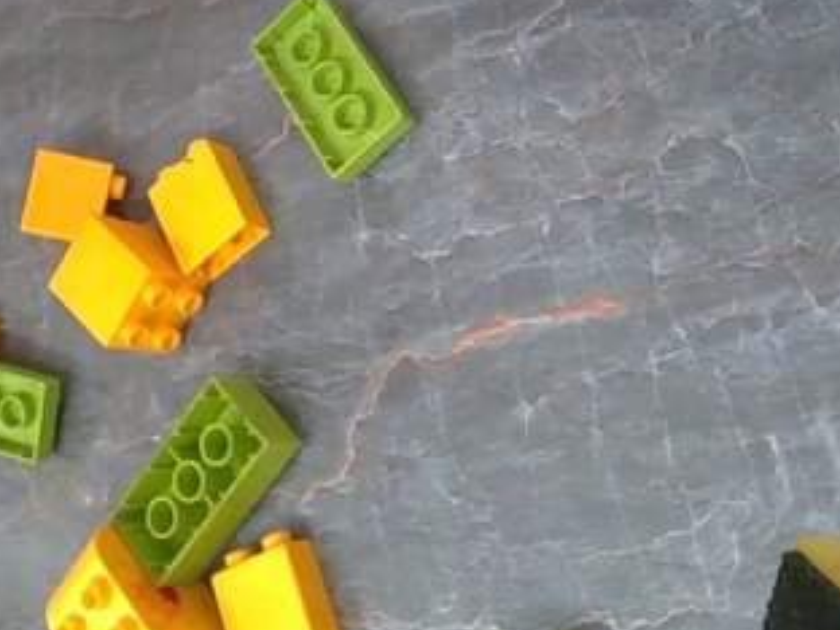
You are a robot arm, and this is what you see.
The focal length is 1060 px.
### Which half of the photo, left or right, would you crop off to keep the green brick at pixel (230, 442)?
right

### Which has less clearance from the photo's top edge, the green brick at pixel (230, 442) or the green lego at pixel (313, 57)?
the green lego

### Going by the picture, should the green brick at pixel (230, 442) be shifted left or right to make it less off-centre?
right

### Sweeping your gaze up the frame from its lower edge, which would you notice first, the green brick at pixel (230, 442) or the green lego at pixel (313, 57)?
the green brick

